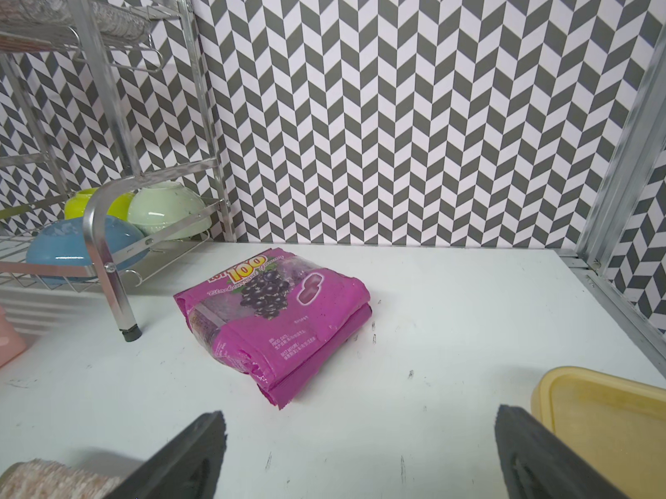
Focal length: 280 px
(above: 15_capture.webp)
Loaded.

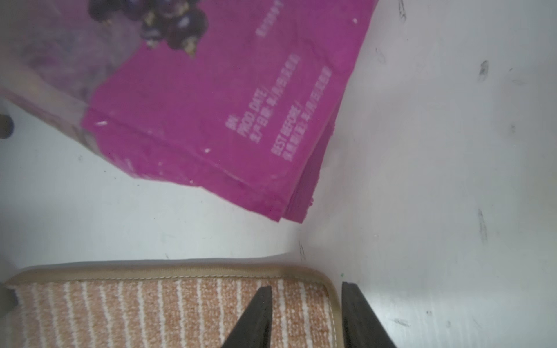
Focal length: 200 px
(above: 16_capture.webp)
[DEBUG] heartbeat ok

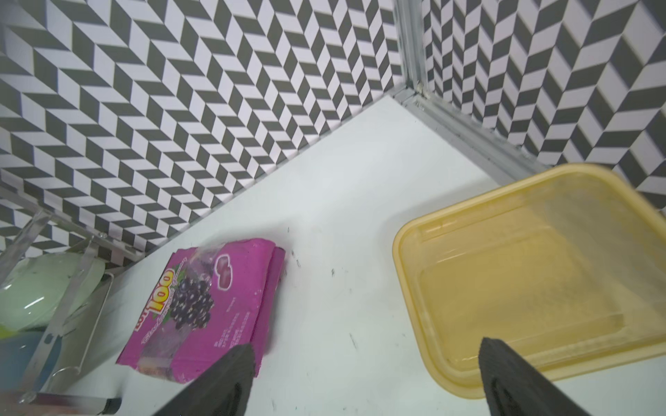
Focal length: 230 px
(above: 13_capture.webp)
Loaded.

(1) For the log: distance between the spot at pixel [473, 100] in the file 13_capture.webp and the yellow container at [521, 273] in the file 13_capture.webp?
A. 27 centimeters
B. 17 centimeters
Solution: A.
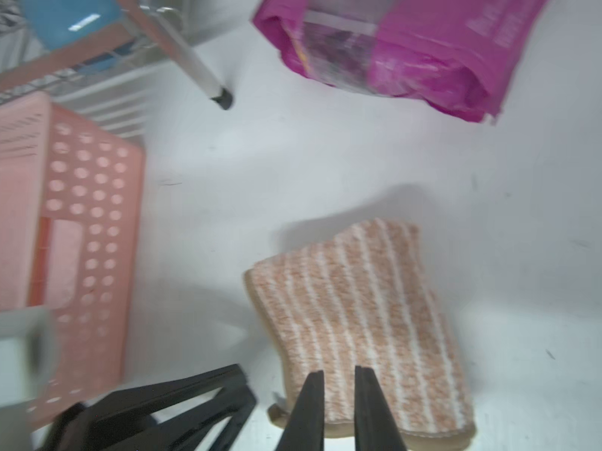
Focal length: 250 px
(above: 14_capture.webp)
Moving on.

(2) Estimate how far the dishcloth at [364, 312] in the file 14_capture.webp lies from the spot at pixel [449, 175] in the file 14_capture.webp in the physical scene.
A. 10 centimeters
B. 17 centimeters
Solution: A.
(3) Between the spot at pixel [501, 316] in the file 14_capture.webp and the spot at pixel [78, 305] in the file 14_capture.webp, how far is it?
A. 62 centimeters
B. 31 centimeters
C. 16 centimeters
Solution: B.
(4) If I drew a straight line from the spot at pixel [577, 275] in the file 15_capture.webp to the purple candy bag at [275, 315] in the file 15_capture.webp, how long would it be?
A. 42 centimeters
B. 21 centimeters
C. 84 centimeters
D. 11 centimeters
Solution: A.
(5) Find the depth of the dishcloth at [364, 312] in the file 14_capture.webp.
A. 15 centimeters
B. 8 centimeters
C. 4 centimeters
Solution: A.
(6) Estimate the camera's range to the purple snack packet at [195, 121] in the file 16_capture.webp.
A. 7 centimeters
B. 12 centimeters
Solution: A.
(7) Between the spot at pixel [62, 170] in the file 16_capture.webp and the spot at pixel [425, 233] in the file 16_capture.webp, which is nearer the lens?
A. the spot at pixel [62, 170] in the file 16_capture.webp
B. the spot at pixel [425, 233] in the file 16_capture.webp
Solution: B.
